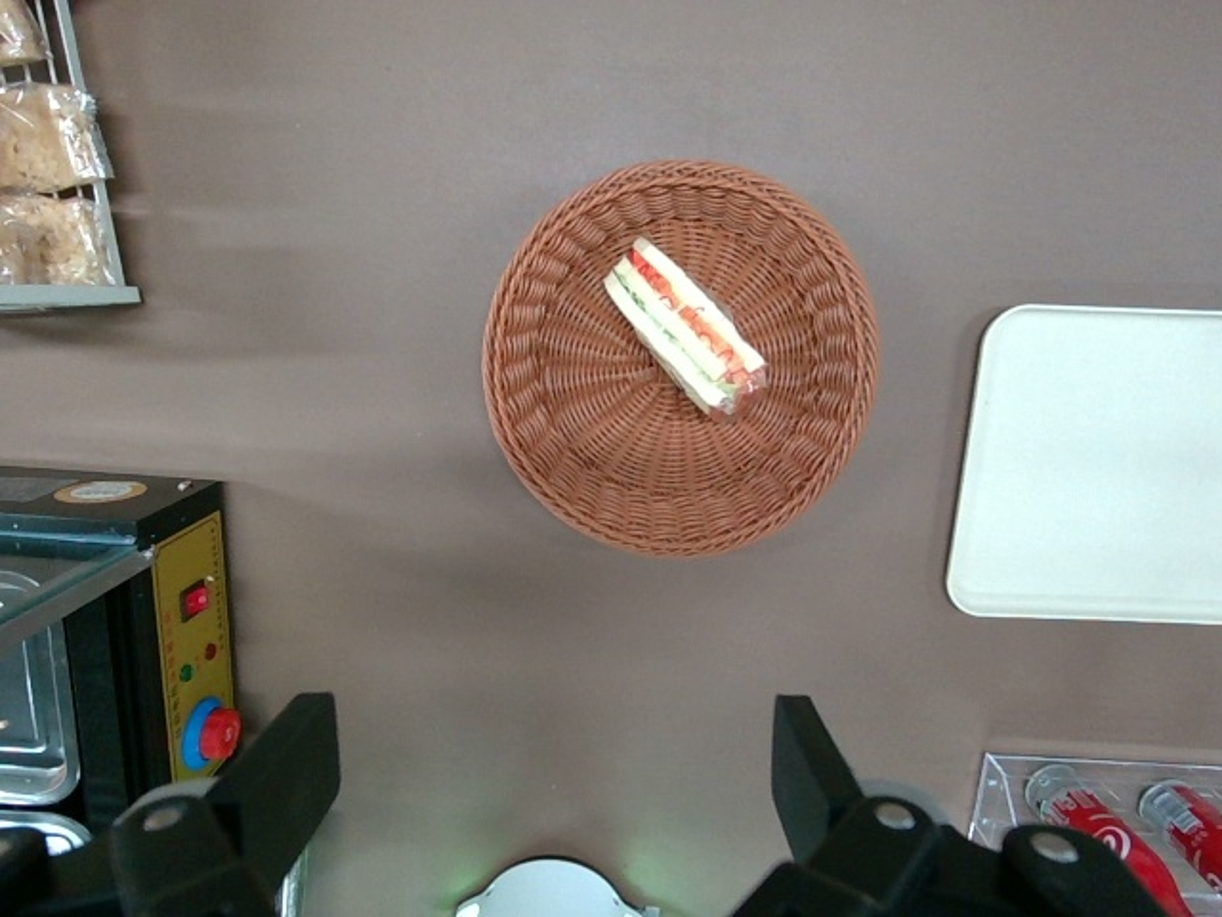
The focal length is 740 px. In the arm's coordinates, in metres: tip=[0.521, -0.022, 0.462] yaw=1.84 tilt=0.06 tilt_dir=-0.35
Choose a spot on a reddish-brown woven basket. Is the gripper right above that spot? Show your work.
Reddish-brown woven basket: pixel (596, 428)
Spot straight below the gripper: (615, 416)
Offset right in the image ≈ -0.016 m
Offset up in the image ≈ -0.010 m
Image right, in the arm's axes = (cos(yaw), sin(yaw)) = (cos(1.84), sin(1.84)) = (-0.266, 0.964)
Image up, in the arm's axes = (-sin(yaw), cos(yaw)) = (-0.964, -0.266)
Move = offset right * image right + offset up * image up = -0.016 * (-0.266, 0.964) + (-0.010) * (-0.964, -0.266) = (0.014, -0.013) m
Goal = tip + move = (0.521, -0.022) + (0.014, -0.013) = (0.535, -0.035) m
Length of the move = sqrt(0.014^2 + (-0.013)^2) = 0.019 m
Lined up (within 0.02 m)? 0.019 < 0.02, so yes
